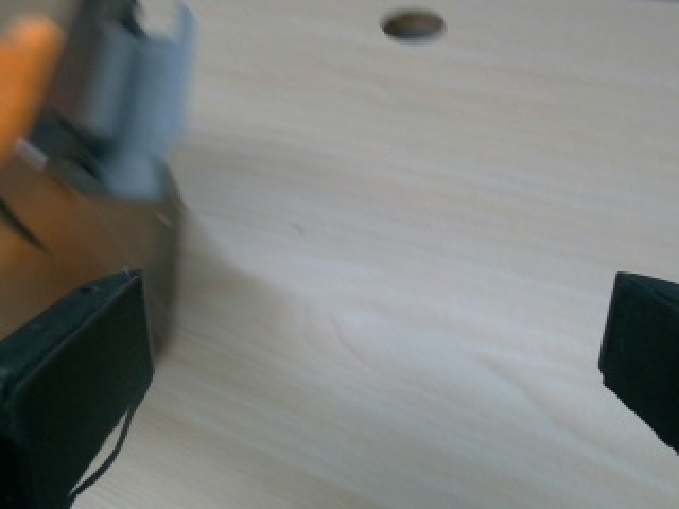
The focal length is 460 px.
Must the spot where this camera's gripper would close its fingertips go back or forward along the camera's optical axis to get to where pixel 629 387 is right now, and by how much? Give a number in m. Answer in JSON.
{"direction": "back", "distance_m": 0.033}

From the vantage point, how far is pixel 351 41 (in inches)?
14.06

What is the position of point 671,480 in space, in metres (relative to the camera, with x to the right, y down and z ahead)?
(0.123, 0.083, 0.171)

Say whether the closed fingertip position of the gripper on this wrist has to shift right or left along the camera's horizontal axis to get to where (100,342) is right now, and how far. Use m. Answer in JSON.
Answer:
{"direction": "left", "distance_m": 0.043}

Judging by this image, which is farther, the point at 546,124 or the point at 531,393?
the point at 546,124

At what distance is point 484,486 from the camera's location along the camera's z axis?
0.570 feet

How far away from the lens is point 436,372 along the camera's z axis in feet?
0.657

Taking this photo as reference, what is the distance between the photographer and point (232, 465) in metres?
0.184

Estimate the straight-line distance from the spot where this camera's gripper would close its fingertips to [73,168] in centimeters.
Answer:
8.1

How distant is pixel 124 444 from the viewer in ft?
0.629

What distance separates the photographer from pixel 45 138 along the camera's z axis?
108 mm

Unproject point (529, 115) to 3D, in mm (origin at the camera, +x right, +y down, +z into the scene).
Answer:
(119, -88, 291)

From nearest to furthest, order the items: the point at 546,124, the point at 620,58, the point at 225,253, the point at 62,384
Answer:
the point at 62,384 → the point at 225,253 → the point at 546,124 → the point at 620,58

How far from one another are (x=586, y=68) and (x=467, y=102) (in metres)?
0.089

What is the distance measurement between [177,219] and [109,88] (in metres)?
0.123

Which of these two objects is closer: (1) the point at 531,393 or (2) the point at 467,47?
(1) the point at 531,393

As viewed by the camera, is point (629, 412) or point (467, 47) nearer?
point (629, 412)

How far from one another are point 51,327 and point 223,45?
0.355m

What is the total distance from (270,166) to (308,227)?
0.056 m

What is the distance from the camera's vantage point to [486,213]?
9.77 inches

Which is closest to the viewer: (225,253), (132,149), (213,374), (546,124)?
(132,149)

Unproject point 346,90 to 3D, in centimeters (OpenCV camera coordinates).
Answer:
(0.5, -11.4, 32.0)

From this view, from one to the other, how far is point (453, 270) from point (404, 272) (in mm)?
24

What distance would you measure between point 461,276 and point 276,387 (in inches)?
4.02

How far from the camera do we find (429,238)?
241 mm

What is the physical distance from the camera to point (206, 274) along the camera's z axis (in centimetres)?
23.8

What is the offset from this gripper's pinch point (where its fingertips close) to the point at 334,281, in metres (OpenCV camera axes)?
(-0.010, 0.007, 0.118)
